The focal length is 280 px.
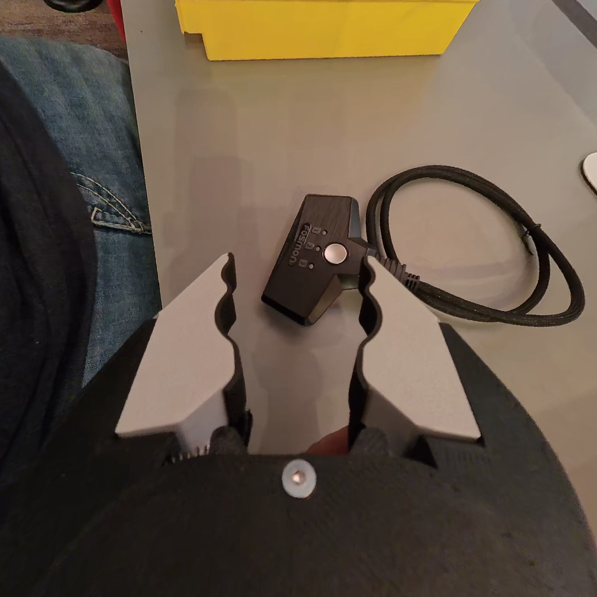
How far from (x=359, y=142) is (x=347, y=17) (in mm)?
118

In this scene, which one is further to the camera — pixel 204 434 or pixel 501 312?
pixel 501 312

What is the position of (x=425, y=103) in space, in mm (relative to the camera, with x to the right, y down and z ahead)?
(133, -204, 284)

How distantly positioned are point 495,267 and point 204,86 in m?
0.30

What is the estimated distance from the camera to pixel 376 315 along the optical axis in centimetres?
9.6

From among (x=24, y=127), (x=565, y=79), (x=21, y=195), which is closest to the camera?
(x=21, y=195)

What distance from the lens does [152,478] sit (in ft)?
0.17

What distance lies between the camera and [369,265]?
12.1cm

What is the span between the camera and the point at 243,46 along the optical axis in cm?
25.6

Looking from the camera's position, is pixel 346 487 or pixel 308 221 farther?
pixel 308 221

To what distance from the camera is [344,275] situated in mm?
179

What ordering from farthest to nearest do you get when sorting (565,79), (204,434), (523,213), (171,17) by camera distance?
(565,79) → (171,17) → (523,213) → (204,434)

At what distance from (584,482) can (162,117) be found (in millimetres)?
409

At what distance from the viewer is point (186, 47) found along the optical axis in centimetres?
26.6

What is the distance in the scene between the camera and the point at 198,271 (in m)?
0.20

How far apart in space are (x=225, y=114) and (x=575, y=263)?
334 mm

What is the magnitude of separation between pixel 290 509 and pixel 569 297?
11.39 inches

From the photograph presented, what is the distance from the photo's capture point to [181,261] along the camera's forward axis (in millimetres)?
200

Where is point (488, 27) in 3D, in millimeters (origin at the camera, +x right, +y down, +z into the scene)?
(244, -348, 344)

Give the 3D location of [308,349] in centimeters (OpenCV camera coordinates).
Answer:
(0.7, 3.3, 19.2)

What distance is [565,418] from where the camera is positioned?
0.20 meters

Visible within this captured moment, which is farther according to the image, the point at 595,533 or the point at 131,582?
the point at 595,533
